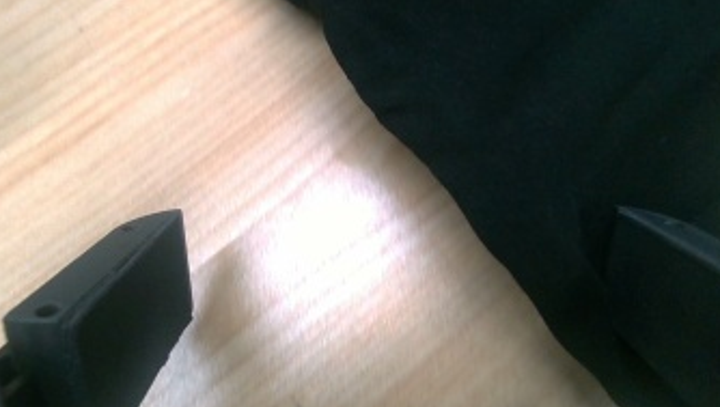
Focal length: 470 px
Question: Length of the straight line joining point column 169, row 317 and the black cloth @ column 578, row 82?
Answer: About 0.097 m.

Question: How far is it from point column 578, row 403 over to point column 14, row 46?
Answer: About 0.173 m.

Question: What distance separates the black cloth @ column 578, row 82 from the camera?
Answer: About 0.105 m.

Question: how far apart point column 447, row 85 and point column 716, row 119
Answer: About 0.057 m.

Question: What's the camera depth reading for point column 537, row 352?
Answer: About 0.101 m.

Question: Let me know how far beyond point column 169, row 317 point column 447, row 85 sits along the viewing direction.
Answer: About 0.026 m.

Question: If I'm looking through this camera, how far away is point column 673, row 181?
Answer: About 0.097 m.

